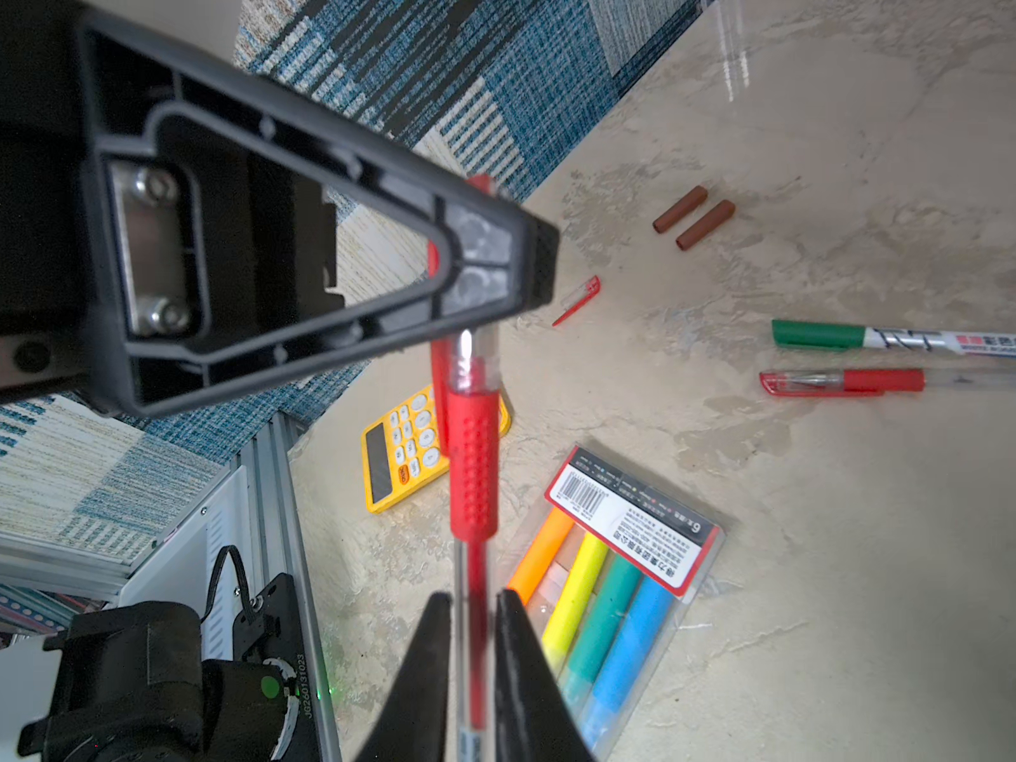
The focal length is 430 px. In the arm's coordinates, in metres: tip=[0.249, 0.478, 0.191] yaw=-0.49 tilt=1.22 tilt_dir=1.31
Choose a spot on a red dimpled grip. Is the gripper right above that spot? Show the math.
Red dimpled grip: pixel (472, 462)
Going straight down, the gripper lands at: (468, 620)
Offset right in the picture ≈ 0.014 m
Offset up in the picture ≈ 0.022 m
Picture right, in the arm's axes = (cos(yaw), sin(yaw)) = (cos(-0.49), sin(-0.49)) = (0.882, -0.471)
Picture up, in the arm's axes = (-sin(yaw), cos(yaw)) = (0.471, 0.882)
Move = offset right × picture right + offset up × picture up = 0.014 × (0.882, -0.471) + 0.022 × (0.471, 0.882) = (0.023, 0.013) m
Goal = tip + move = (0.249, 0.478) + (0.023, 0.013) = (0.272, 0.491) m
Distance to move = √(0.023² + 0.013²) = 0.026 m
Lined up (within 0.02 m)? 0.026 ≥ 0.02, so no
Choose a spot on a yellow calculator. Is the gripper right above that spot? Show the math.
Yellow calculator: pixel (392, 462)
Going straight down, the gripper lands at: (468, 620)
Offset right in the picture ≈ -0.177 m
Offset up in the picture ≈ 0.160 m
Picture right, in the arm's axes = (cos(yaw), sin(yaw)) = (cos(-0.49), sin(-0.49)) = (0.882, -0.471)
Picture up, in the arm's axes = (-sin(yaw), cos(yaw)) = (0.471, 0.882)
Move = offset right × picture right + offset up × picture up = -0.177 × (0.882, -0.471) + 0.160 × (0.471, 0.882) = (-0.081, 0.224) m
Goal = tip + move = (0.249, 0.478) + (-0.081, 0.224) = (0.168, 0.702) m
Distance to move = √((-0.081)² + 0.224²) = 0.238 m
Lined up (within 0.02 m)? 0.238 ≥ 0.02, so no
